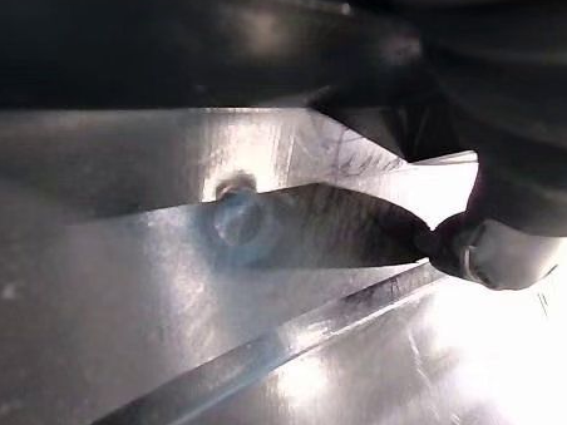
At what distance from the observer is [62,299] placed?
7.9 centimetres

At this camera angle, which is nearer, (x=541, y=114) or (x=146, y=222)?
(x=541, y=114)

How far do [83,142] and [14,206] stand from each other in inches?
0.76

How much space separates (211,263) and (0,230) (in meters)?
0.041

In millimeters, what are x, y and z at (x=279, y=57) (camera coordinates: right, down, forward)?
(-1, -31, 76)

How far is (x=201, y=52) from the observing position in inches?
2.75

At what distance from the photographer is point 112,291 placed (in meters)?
0.084

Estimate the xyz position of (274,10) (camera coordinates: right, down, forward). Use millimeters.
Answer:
(-1, -36, 68)

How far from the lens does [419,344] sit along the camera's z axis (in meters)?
0.107

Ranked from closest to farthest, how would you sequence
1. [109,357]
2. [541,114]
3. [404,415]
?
[541,114]
[109,357]
[404,415]

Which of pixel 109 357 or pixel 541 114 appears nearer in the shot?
pixel 541 114

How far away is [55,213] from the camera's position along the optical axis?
3.22 inches

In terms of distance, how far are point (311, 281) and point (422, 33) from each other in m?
0.057

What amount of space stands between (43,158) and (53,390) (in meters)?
0.042

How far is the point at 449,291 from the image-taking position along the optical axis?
0.368 feet

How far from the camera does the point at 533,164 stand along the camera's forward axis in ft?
0.191

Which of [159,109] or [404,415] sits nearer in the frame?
[159,109]

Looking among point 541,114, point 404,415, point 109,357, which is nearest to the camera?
point 541,114

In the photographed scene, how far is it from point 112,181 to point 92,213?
11 millimetres

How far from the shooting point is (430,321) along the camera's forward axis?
0.109 meters

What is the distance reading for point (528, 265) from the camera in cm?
7.0

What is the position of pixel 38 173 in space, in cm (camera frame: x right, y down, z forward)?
(-4.3, -0.7, 7.1)

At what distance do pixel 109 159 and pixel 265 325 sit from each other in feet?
0.157
